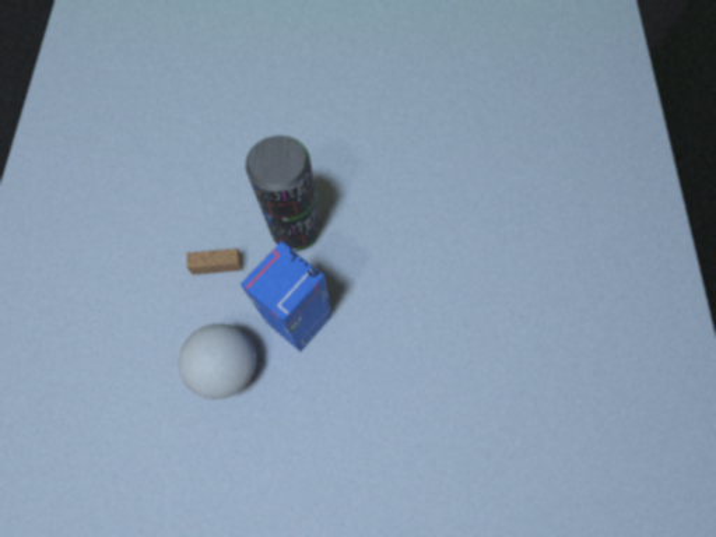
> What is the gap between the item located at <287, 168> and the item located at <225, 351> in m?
0.096 m.
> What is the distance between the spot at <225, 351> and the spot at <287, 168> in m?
0.160 m.
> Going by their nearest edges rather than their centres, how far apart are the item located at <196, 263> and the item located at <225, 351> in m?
0.064 m.
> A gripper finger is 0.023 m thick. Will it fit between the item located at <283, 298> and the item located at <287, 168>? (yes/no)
Yes.
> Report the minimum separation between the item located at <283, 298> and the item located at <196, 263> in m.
0.057 m.
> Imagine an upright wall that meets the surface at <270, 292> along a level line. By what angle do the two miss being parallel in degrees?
90 deg.
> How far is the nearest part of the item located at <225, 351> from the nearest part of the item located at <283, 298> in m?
0.022 m.
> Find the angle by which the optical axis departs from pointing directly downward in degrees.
21 deg.
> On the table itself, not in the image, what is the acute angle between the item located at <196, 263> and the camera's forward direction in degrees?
85 deg.
